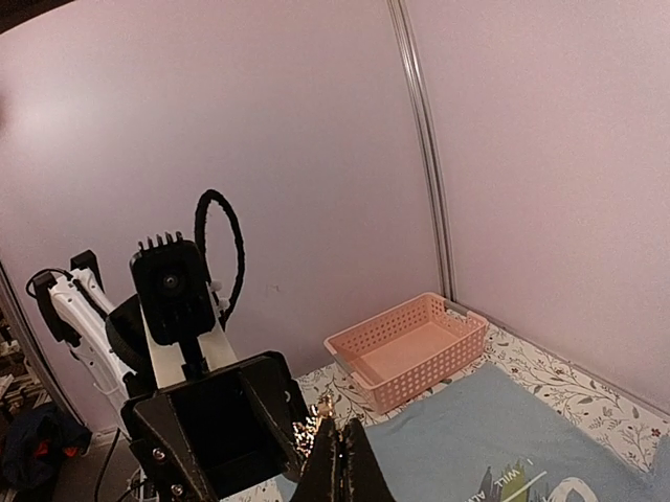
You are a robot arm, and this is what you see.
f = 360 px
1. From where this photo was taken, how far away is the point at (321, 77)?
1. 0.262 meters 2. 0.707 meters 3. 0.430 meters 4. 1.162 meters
2. 0.707 meters
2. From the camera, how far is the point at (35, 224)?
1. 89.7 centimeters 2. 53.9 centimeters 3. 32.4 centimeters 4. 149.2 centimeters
2. 53.9 centimeters
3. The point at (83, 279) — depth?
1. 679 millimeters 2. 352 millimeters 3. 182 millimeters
2. 352 millimeters
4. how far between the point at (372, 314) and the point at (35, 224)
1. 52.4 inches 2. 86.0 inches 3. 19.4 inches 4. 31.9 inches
4. 31.9 inches
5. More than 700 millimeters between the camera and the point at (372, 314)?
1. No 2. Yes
2. Yes
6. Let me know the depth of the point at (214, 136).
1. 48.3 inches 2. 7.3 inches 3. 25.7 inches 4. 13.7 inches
3. 25.7 inches
